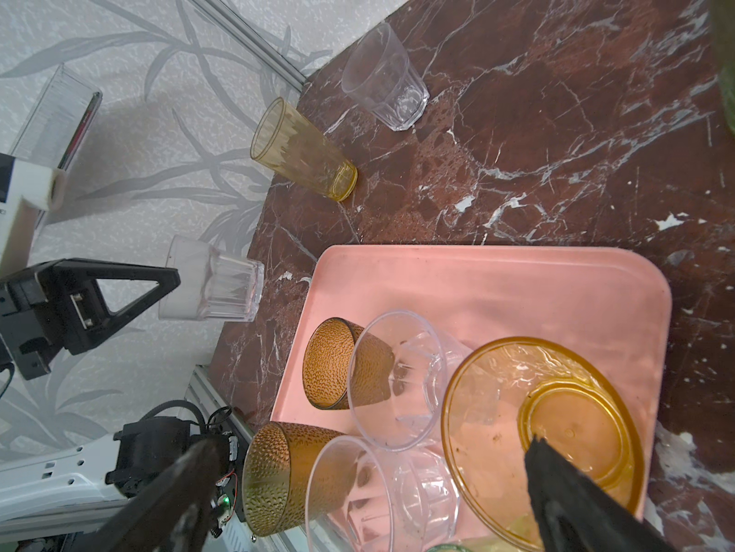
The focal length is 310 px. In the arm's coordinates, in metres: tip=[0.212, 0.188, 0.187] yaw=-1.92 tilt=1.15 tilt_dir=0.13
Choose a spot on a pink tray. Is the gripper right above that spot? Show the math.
Pink tray: at (586, 297)
Spot straight below the gripper: (555, 451)
Gap right in the picture ≈ 0.045 m
Gap up in the picture ≈ 0.089 m
Picture right, in the arm's axes = (cos(yaw), sin(yaw)) = (cos(-1.92), sin(-1.92)) = (-0.342, -0.940)
Picture up, in the arm's axes = (-sin(yaw), cos(yaw)) = (0.940, -0.342)
Move = gap right × picture right + gap up × picture up = 0.045 × (-0.342, -0.940) + 0.089 × (0.940, -0.342) = (0.068, -0.073) m
Target = tip + move = (0.212, 0.188) + (0.068, -0.073) = (0.280, 0.115) m
Distance to move = √(0.068² + (-0.073)²) = 0.100 m
Lined up (within 0.02 m)? 0.100 ≥ 0.02, so no
